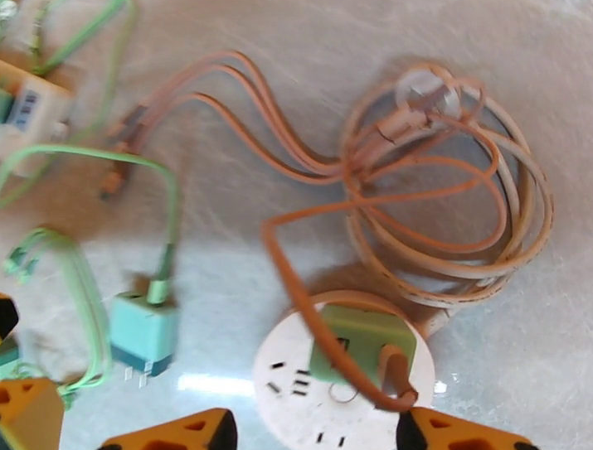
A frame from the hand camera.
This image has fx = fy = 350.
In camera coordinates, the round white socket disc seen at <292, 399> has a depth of 17 cm.
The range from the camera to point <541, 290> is 18 cm.
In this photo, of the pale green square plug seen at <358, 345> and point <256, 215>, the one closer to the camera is the pale green square plug seen at <358, 345>.
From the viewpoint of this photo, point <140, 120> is 22 cm away.
